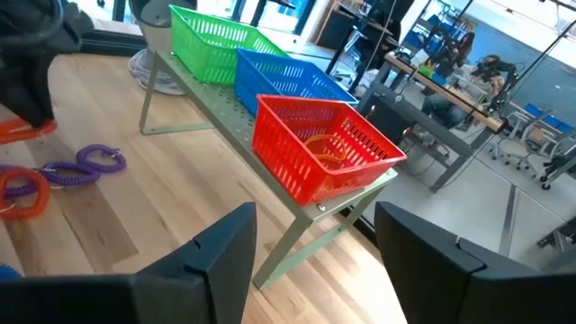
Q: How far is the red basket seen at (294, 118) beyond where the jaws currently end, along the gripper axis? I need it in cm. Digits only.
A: 23.2
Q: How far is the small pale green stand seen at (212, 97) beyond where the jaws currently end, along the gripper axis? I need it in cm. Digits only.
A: 27.3
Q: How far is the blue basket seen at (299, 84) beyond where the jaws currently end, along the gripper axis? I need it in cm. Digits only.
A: 37.8
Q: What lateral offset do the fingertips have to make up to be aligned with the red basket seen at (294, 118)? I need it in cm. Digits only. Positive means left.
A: 1.1
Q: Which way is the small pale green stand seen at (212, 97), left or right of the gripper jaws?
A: left
